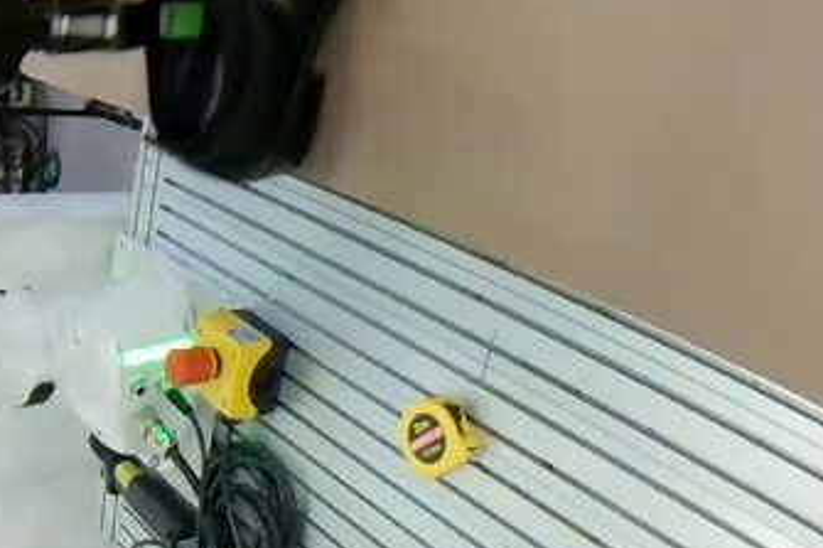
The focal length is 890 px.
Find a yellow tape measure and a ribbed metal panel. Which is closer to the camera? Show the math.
Yellow tape measure: at (433, 433), depth ≈ 68.4 cm
Ribbed metal panel: at (585, 492), depth ≈ 60.9 cm
Compare the depths: 60.9 < 68.4
Answer: ribbed metal panel
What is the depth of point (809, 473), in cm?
48.3
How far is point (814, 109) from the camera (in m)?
0.329
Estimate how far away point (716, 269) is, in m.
0.376
